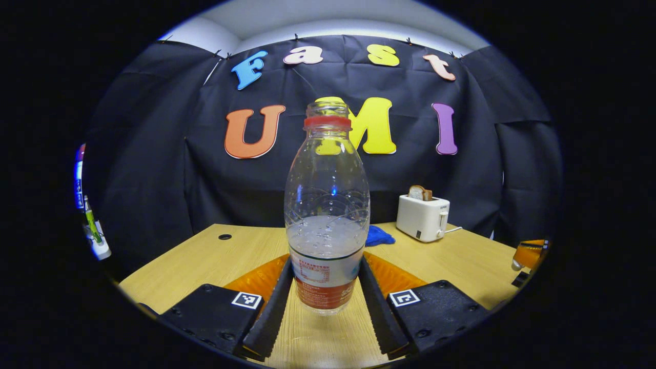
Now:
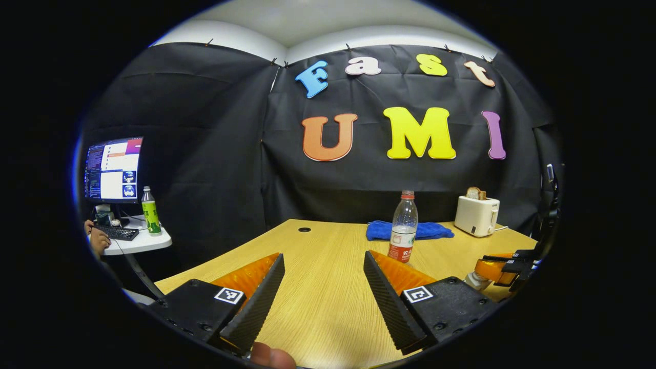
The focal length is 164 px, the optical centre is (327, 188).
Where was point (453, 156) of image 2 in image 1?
[392, 150]
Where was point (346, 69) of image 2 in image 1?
[285, 59]
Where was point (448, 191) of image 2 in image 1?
[386, 190]
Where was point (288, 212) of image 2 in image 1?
[213, 217]
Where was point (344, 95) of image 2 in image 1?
[276, 85]
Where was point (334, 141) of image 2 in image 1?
[257, 135]
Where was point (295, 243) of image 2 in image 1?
[212, 253]
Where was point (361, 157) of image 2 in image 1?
[286, 153]
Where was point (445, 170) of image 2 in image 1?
[382, 167]
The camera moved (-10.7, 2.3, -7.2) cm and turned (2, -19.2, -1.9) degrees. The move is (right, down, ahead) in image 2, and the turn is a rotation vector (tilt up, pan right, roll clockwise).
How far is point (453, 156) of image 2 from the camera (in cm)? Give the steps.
In image 1: (392, 150)
Lens distortion: too large to triangulate
Estimated depth ≈ 57.4 cm
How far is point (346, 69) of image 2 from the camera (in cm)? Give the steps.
In image 1: (285, 59)
Lens distortion: too large to triangulate
Estimated depth ≈ 77.0 cm
